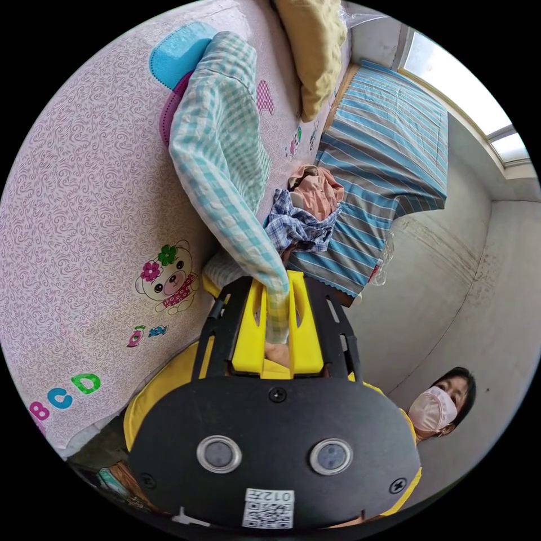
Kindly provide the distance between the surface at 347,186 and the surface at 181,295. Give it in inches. 47.2 inches
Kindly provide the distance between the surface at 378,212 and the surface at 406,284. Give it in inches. 55.8 inches
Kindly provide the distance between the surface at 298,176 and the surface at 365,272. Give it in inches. 35.1 inches
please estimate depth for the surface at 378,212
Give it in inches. 37.6 inches
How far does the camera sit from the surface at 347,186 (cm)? 96.8 centimetres
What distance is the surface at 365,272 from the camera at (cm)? 112.7 centimetres
